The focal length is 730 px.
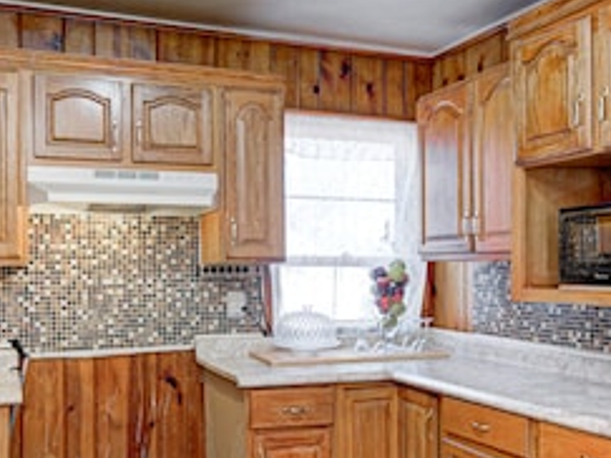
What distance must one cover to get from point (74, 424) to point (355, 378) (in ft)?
4.36

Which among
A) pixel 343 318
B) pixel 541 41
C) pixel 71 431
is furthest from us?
pixel 343 318

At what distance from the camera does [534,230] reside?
9.22ft

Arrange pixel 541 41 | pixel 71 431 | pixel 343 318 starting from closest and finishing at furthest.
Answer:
pixel 541 41 → pixel 71 431 → pixel 343 318

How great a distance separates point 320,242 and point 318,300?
12.0 inches

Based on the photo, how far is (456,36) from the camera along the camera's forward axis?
3.88 m

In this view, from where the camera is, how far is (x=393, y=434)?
304cm

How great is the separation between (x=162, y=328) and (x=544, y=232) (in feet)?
5.88

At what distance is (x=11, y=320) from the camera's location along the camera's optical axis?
3206mm

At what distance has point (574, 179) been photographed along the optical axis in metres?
2.88

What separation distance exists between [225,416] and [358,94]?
1865mm

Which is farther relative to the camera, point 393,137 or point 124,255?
point 393,137

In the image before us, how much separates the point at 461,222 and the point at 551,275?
1.91 feet

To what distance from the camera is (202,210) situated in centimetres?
336

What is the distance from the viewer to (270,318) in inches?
145

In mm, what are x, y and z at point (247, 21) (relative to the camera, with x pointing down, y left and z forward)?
(-991, 289, 3596)

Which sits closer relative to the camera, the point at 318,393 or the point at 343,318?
the point at 318,393

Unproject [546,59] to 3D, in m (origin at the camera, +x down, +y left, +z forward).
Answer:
(-0.59, -0.85, 2.67)

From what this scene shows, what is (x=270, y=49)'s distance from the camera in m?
3.79

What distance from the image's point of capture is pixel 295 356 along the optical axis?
3.26m

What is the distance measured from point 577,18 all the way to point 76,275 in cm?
232

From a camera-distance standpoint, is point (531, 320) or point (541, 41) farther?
point (531, 320)

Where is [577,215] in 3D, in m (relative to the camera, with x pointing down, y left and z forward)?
(-0.04, -0.95, 2.62)
